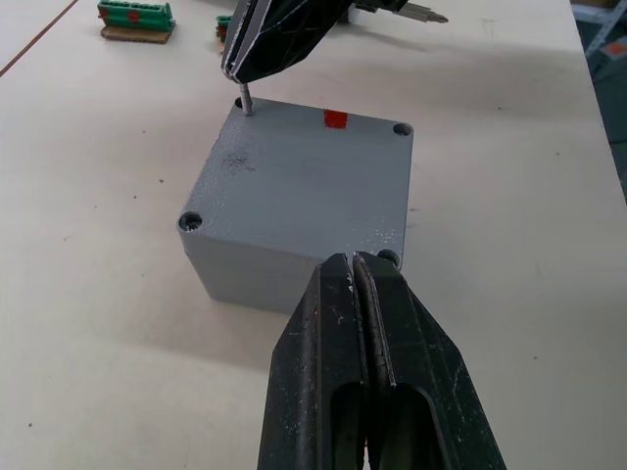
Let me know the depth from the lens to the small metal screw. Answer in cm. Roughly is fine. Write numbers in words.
Fifteen centimetres
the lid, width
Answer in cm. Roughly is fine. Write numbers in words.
Seven centimetres
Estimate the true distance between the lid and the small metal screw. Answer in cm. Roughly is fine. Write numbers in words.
Four centimetres
